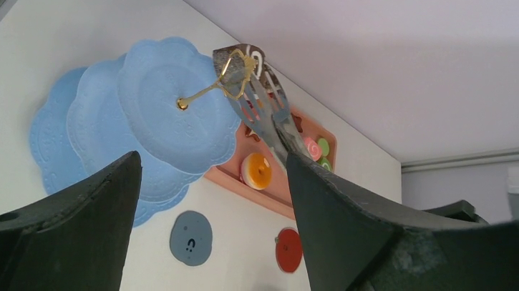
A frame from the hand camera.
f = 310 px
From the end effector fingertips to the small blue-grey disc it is 42 centimeters.
